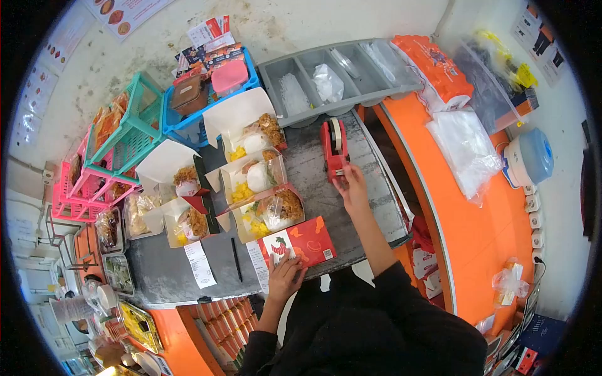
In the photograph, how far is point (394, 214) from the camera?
0.502 m

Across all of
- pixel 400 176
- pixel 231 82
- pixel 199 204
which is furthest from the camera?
pixel 400 176

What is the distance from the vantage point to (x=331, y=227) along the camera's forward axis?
1.732ft

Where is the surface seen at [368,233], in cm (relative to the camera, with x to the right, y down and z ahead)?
(14.8, 8.9, 40.2)

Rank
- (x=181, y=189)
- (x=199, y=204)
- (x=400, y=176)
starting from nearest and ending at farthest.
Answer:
(x=199, y=204) → (x=181, y=189) → (x=400, y=176)

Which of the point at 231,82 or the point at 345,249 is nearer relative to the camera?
the point at 231,82

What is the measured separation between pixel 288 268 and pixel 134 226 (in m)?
0.641

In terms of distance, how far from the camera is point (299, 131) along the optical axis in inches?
22.91

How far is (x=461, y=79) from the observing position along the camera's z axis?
0.405 meters

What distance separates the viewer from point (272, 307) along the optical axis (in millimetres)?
384

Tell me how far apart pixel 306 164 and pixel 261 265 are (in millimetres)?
323

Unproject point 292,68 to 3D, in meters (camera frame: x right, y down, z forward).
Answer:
(-0.031, -0.455, 0.596)

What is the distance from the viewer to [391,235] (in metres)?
0.492

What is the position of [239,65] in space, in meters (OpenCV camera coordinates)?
(-0.163, -0.335, 0.406)

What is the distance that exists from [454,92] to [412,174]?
340mm

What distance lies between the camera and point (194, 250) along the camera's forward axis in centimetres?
55.3

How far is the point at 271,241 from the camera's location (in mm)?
474

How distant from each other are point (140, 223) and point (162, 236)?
113 millimetres

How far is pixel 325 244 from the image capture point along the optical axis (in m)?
0.455

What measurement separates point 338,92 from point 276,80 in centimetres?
23.5

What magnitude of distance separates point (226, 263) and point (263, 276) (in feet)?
0.418

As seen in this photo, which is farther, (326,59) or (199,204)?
(326,59)

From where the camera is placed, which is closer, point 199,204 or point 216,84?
point 216,84
